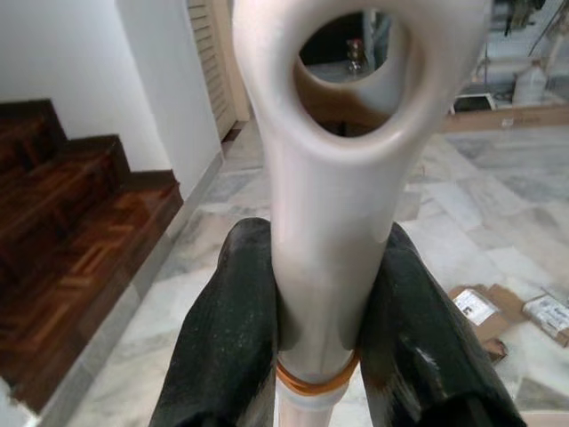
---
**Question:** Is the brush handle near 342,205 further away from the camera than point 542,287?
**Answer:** no

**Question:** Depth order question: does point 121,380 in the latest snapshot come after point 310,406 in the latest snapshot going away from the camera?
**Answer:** yes

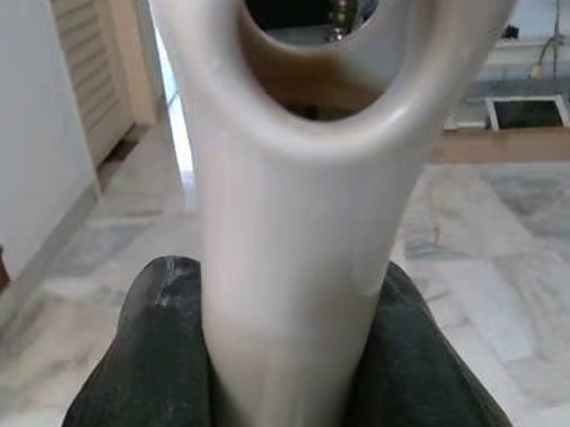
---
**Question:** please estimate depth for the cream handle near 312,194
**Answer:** about 5.5 cm

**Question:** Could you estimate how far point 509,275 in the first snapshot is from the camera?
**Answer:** about 108.3 cm

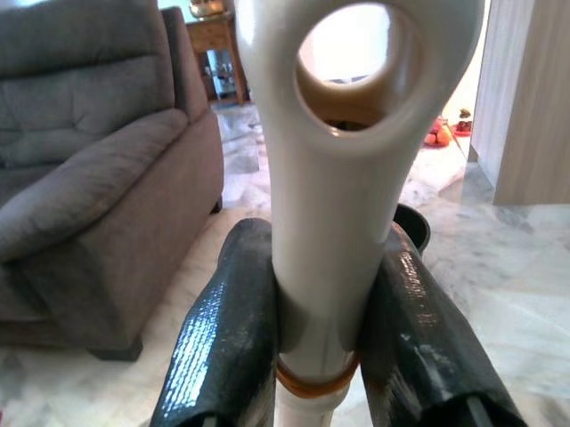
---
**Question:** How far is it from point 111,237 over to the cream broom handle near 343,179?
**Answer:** about 92.2 cm

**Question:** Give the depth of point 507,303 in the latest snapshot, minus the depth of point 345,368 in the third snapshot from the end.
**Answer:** 92.0 cm

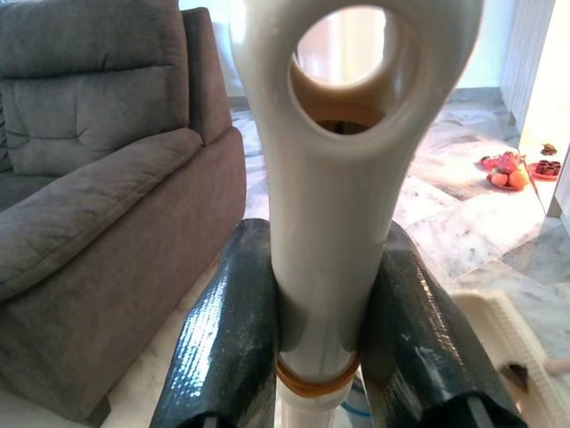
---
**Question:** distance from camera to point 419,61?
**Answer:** about 6.5 cm

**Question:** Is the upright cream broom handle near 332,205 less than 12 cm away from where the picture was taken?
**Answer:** yes

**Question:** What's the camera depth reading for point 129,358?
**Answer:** about 90.1 cm

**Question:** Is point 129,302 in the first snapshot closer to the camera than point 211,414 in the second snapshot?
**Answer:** no

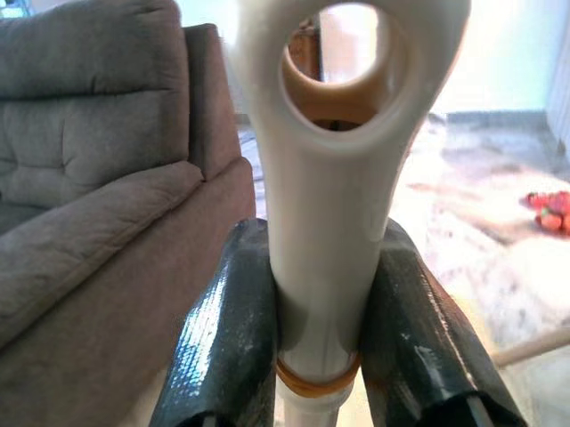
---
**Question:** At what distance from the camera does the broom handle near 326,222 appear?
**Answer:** about 5.8 cm

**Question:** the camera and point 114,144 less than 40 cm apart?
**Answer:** no

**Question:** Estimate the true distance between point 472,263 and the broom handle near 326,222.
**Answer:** about 134.6 cm

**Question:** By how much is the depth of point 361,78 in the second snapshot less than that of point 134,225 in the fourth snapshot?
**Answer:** 78.6 cm

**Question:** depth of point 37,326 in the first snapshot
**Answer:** about 90.5 cm

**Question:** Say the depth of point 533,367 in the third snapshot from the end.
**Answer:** about 85.9 cm

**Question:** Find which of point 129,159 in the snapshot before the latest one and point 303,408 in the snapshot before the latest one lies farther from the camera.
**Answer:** point 129,159 in the snapshot before the latest one

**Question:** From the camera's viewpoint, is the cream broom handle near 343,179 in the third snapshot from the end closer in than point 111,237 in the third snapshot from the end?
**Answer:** yes

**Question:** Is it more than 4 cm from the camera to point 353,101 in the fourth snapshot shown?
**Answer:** yes

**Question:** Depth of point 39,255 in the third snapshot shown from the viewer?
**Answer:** about 83.1 cm

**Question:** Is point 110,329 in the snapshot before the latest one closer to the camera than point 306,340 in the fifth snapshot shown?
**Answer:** no

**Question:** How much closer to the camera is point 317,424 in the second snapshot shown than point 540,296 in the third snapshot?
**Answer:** 93.8 cm

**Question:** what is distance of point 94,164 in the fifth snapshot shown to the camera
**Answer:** about 88.8 cm

